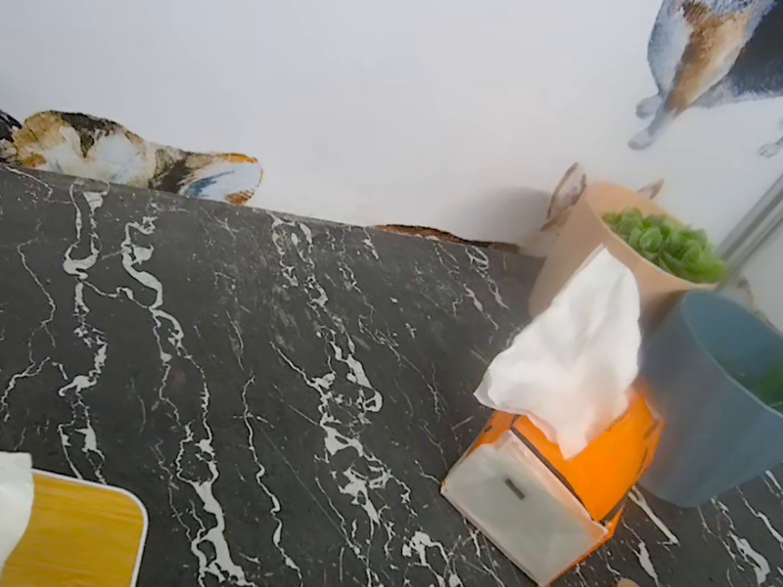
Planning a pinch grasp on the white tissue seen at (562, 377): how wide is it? approx. 78 mm
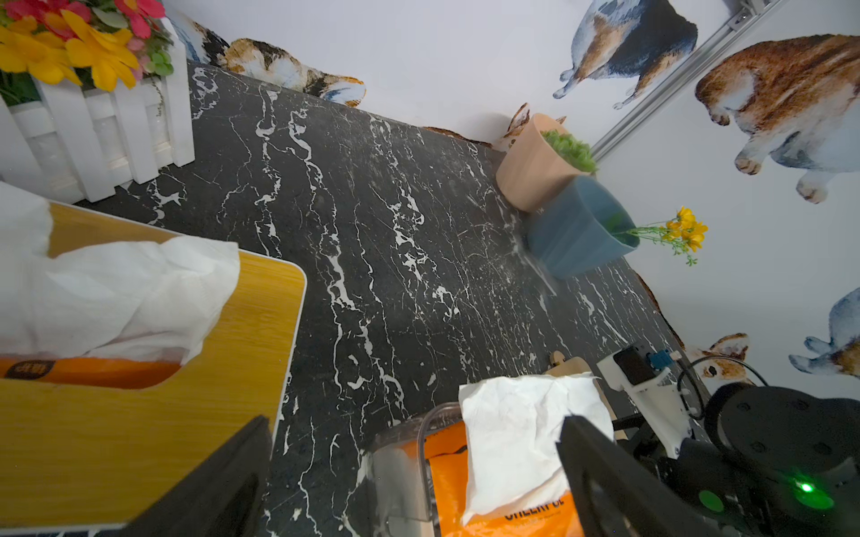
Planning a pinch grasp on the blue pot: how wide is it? approx. 158 mm
